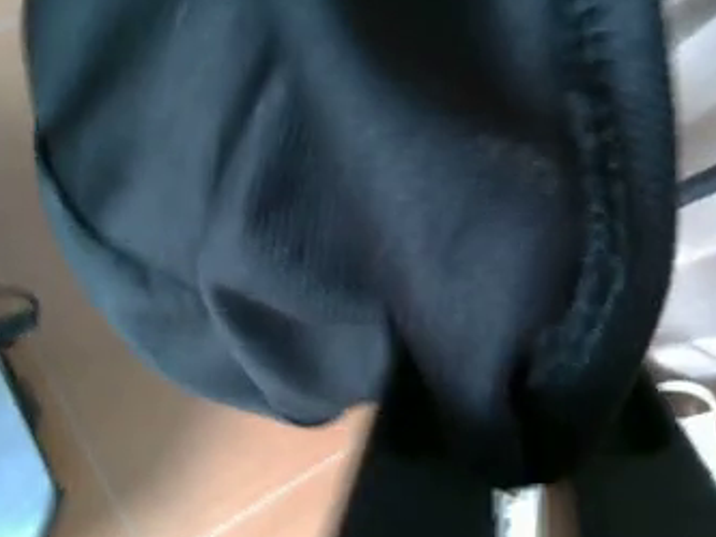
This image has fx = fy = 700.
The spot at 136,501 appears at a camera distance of 107.9 cm.
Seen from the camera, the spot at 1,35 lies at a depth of 115.2 cm.
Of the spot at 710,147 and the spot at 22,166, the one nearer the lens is the spot at 710,147.
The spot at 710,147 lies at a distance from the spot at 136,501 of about 96.9 cm.
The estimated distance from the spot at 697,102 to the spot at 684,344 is 37.8 cm.
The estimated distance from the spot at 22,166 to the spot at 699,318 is 105.7 cm.
